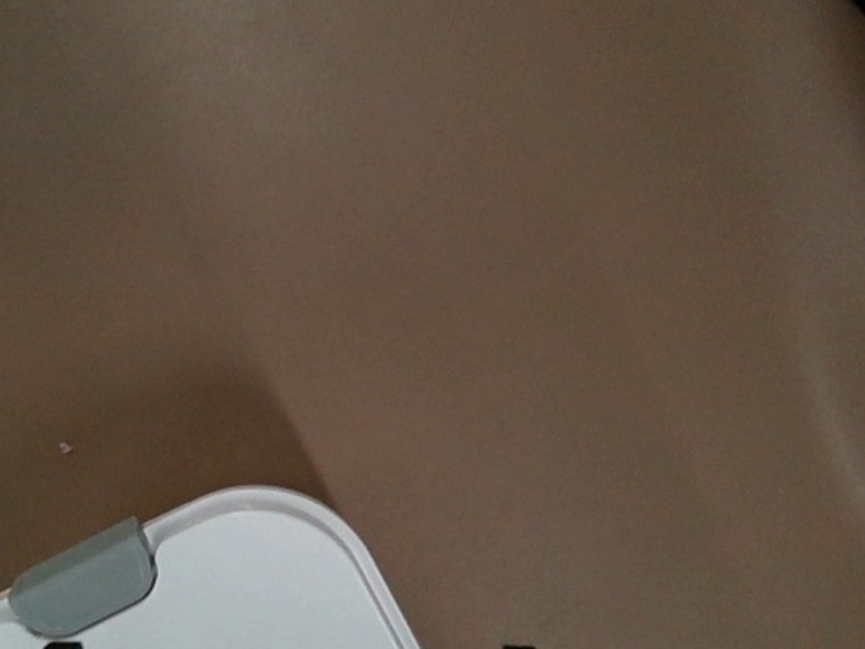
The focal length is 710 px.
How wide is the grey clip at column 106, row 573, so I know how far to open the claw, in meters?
0.035m.
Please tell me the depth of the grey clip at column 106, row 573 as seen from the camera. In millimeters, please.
306mm.
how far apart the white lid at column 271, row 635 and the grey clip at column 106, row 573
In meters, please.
0.078m.
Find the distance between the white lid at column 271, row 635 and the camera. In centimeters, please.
31.7cm.
